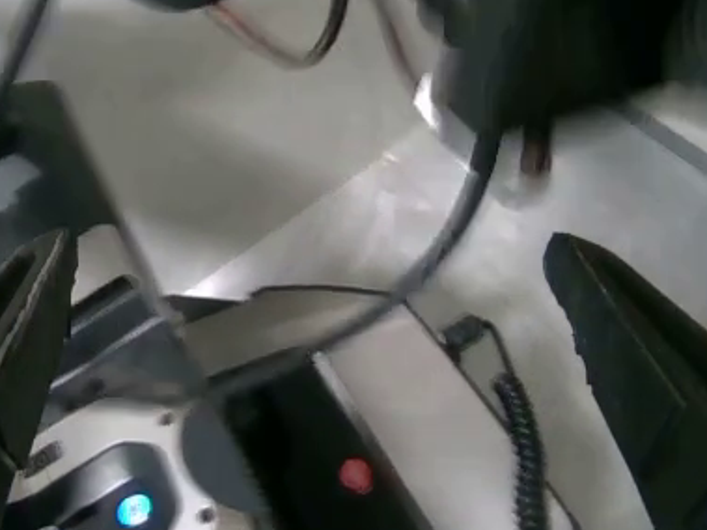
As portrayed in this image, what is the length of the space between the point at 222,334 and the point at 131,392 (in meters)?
0.23

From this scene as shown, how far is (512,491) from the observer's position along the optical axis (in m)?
0.74

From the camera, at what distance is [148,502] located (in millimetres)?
539

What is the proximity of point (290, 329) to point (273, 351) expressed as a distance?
37 millimetres

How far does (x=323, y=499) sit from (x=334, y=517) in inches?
0.97

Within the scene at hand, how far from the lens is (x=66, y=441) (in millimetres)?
540

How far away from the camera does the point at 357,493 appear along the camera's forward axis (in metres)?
0.74

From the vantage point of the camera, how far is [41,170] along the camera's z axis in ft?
1.87

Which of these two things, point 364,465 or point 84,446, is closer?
point 84,446

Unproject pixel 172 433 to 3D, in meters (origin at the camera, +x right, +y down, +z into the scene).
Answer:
(-0.173, 0.161, 0.565)

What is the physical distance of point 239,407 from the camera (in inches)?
30.13

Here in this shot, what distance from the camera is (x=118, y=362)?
55.4 cm

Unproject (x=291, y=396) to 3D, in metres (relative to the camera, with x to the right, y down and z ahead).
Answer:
(-0.081, 0.169, 0.782)

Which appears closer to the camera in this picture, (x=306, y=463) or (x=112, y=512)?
(x=112, y=512)

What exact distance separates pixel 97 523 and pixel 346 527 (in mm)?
311

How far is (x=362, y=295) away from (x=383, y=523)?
0.28 meters

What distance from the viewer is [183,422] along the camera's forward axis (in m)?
0.57

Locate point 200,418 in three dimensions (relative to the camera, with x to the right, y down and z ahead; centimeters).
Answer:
(-14.9, 14.9, 57.8)

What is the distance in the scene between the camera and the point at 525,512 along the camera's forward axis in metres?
0.72

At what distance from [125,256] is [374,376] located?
379 mm

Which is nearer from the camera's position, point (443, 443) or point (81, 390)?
point (81, 390)
